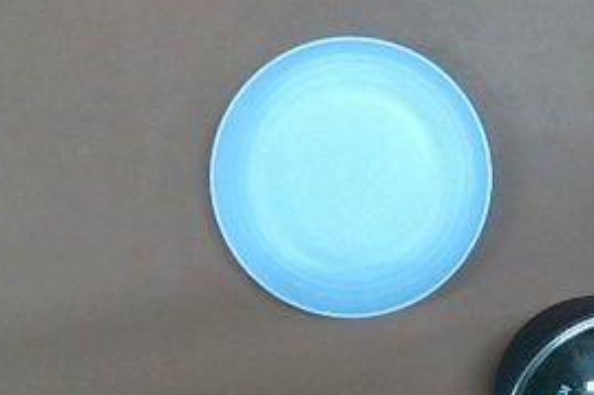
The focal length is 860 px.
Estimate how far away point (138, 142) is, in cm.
63.3
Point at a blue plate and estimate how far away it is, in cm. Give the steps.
Position in the image: (352, 177)
Endpoints: (251, 77), (451, 277)
Apparent size = sqrt((451 - 251)^2 + (277 - 77)^2) = 283 px
True size ≈ 20.1 cm
Distance = focal length * true size / apparent size = 860 * 20.1 / 283 = 61.1 cm
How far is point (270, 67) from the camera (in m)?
0.60
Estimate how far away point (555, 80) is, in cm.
62.5
